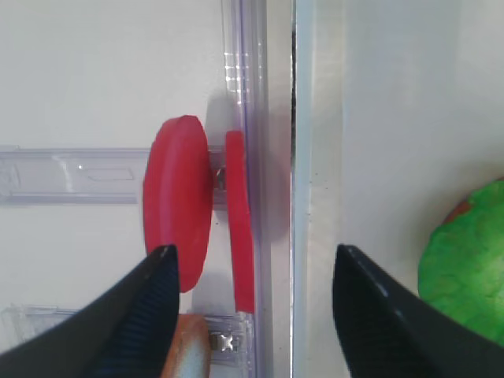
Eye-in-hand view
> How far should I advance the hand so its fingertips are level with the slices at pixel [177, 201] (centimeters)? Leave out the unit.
3.7
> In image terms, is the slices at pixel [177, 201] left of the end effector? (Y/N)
Y
